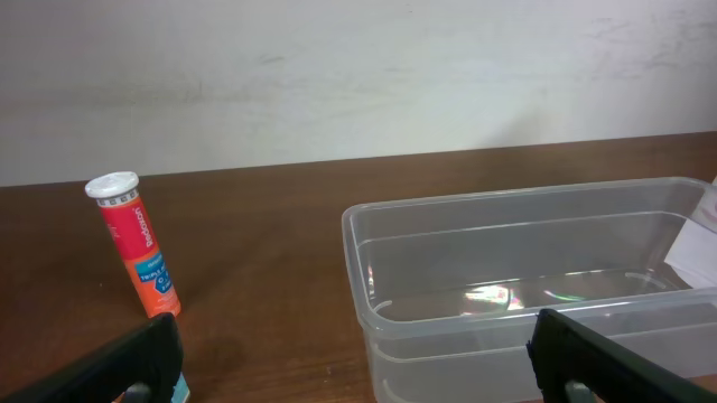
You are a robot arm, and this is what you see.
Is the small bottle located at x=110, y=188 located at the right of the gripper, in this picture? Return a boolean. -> false
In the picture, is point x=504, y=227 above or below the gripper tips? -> above
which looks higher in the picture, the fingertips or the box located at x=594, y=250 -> the box located at x=594, y=250
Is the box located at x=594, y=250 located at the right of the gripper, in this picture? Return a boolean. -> true
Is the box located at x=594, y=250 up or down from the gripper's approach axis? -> down
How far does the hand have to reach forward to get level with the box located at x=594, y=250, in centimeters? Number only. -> 23.7
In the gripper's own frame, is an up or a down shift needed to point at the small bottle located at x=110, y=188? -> down
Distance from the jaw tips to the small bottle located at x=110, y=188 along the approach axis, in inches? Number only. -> 6.4
